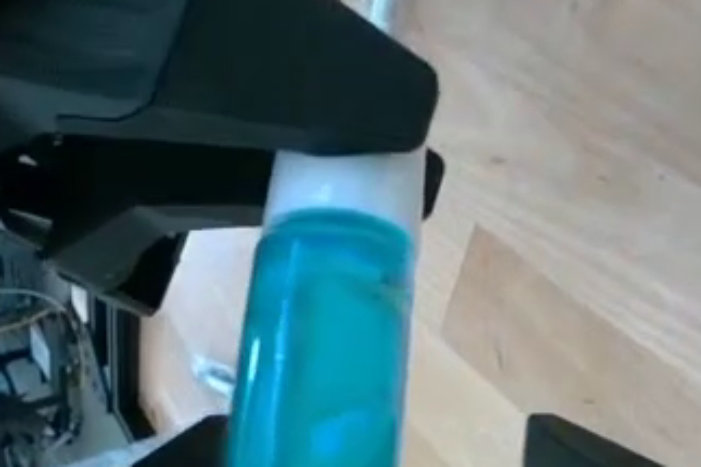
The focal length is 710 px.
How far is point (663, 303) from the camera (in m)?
0.184
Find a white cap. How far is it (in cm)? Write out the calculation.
Pixel: (372, 185)
Edge pixels: (272, 181), (421, 194)
Size in pixels = √((421 - 272)² + (194 - 181)²) = 150 px
Physical size ≈ 2.0 cm
Depth = focal length × physical size / size in pixels = 710 × 2.0 / 150 = 9.5 cm
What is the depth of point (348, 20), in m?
0.093
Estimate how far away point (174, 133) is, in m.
0.094
